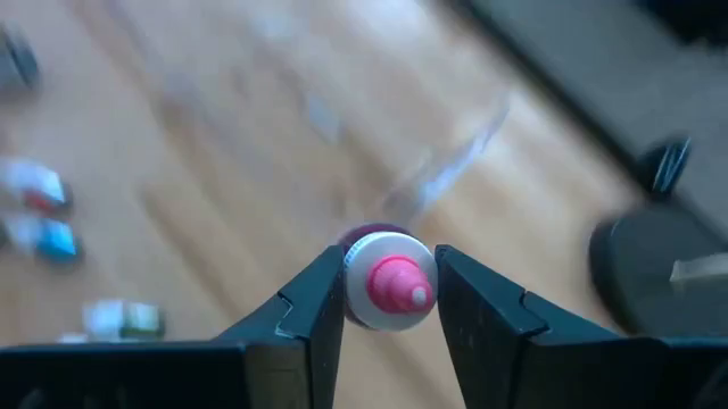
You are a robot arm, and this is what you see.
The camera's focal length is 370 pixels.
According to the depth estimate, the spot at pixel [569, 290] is thirty-five centimetres from the camera.
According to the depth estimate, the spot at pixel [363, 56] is forty centimetres from the camera.
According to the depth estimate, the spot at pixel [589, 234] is thirty-eight centimetres from the camera.
